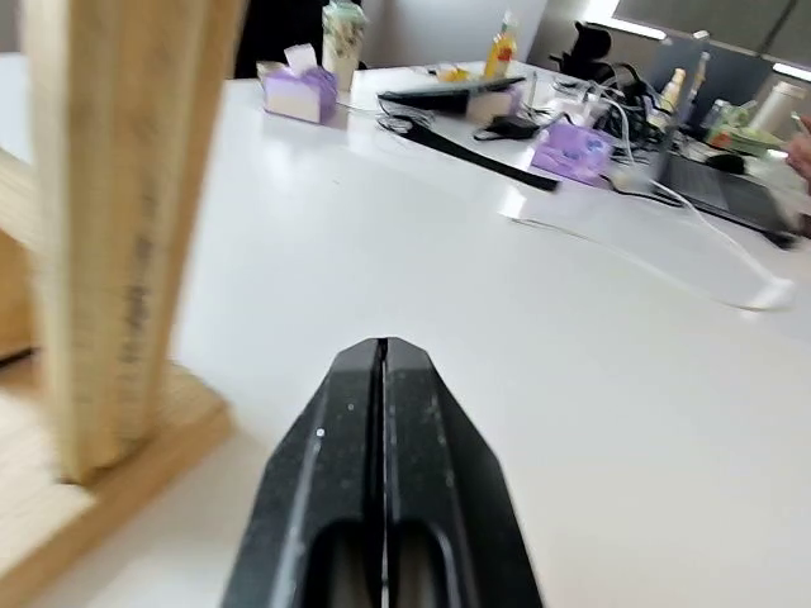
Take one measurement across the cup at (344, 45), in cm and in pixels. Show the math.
Real size ≈ 7.7 cm
Opposite edges: (324, 45), (362, 46)
Size in pixels = √((362 − 324)² + (46 − 45)²) = 38 px
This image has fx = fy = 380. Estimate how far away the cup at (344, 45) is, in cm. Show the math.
Depth = focal length × real size ÷ size in pixels = 380 × 7.7 ÷ 38 = 77.0 cm
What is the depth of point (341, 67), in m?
0.80
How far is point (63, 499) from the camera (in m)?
0.15
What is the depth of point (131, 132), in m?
0.09
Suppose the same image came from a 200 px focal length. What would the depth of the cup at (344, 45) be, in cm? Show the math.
Depth = focal length × real size ÷ size in pixels = 200 × 7.7 ÷ 38 = 40.5 cm
